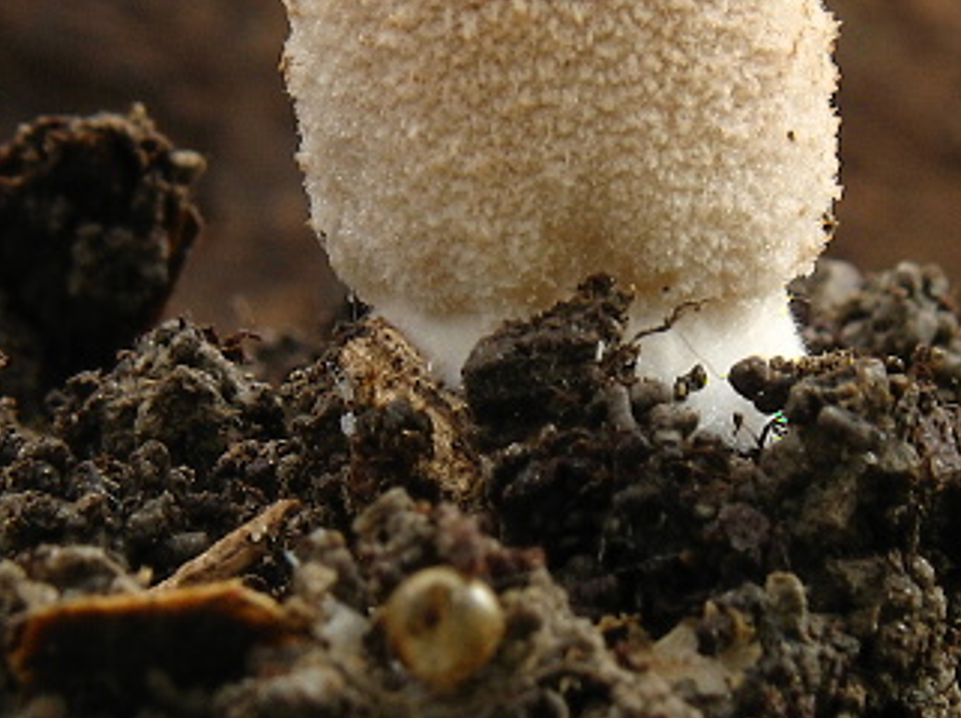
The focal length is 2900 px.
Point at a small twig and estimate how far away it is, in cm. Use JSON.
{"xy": [235, 548], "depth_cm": 6.5}
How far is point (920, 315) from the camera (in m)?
0.083
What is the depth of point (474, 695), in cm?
5.6
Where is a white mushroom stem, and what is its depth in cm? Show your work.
Position in the image: (654, 351)
Opposite edges: (378, 312), (800, 354)
Size in the image = √((800 - 378)² + (354 - 312)²) = 424 px
Actual size ≈ 1.0 cm
Depth = focal length × actual size / size in the image = 2900 × 1.0 / 424 = 6.8 cm
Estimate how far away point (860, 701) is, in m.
0.062
